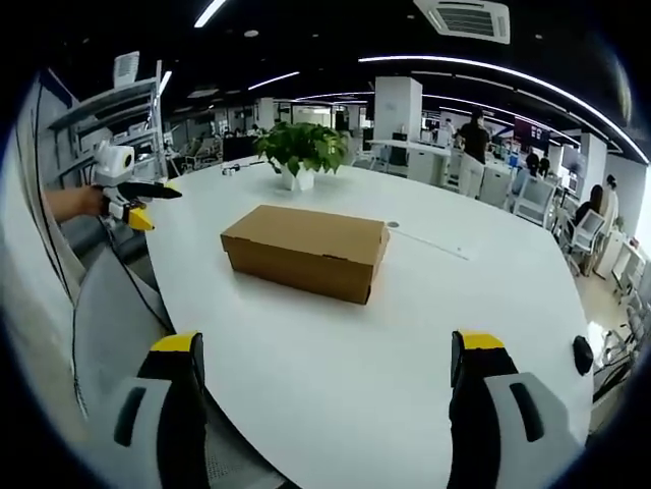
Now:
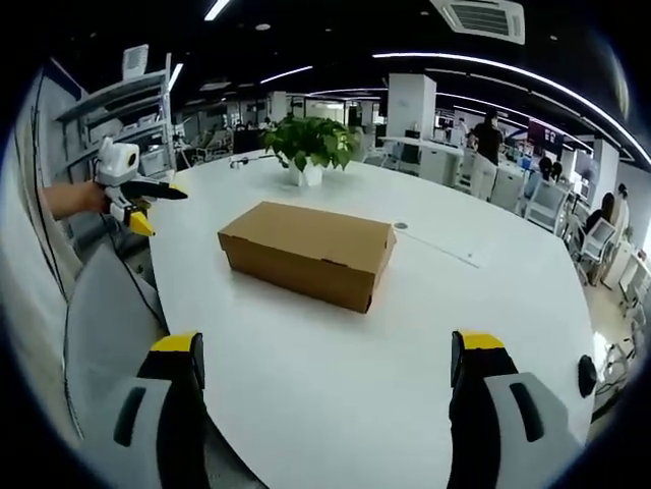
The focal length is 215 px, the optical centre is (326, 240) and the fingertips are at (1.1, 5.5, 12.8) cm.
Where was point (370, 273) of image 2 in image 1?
[368, 265]
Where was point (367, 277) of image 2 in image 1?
[366, 269]
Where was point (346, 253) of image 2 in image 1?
[344, 249]
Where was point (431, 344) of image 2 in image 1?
[428, 333]
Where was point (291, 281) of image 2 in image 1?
[293, 278]
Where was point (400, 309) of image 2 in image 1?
[397, 300]
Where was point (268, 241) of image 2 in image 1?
[269, 241]
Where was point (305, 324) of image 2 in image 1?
[307, 319]
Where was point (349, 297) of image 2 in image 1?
[349, 290]
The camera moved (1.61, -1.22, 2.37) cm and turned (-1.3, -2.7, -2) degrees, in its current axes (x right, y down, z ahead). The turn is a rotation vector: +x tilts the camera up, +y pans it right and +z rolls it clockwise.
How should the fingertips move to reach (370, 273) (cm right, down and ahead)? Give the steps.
Same point in image 1: (368, 265)
Lens distortion: small
Corrected for the turn = (368, 265) rotated by (1.3, 2.7, 2) degrees = (378, 262)
Parallax in y = 262 − 273 = -11 px
Pixels from centre = 262 − 240 = 22 px
Depth = (focal length × move down − pixels from centre × move ahead) / parallax = (215 × (-1.22) − 22 × 2.37) / (-11) = (-262.3 − 52.14) / (-11) = -314.44 / (-11) = 28.6 cm
Right of the camera = (x − centre x) × depth / focal length = (370 − 326) × 28.6 / 215 = 5.9 cm
Down from the camera = (y − centre y) × depth / focal length = (273 − 240) × 28.6 / 215 = 4.4 cm
Offset = (right, down, depth) − fingertips = (5.9, 4.4, 28.6) − (1.1, 5.5, 12.8) = (4.8, -1.1, 15.8) cm
Would the fingertips close on that exact spot? no
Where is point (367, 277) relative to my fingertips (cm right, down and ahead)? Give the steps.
Same point in image 1: (366, 269)
Lens distortion: small
Corrected for the turn = (366, 269) rotated by (1.3, 2.7, 2) degrees = (375, 266)
Parallax in y = 266 − 277 = -11 px
Pixels from centre = 266 − 240 = 26 px
Depth = (focal length × move down − pixels from centre × move ahead) / parallax = (215 × (-1.22) − 26 × 2.37) / (-11) = (-262.3 − 61.62) / (-11) = -323.92 / (-11) = 29.4 cm
Right of the camera ≈ 5.8 cm
Down from the camera ≈ 5.2 cm
Offset = (right, down, depth) − fingertips = (5.8, 5.2, 29.4) − (1.1, 5.5, 12.8) = (4.7, -0.3, 16.6) cm
Would the fingertips close on that exact spot? no
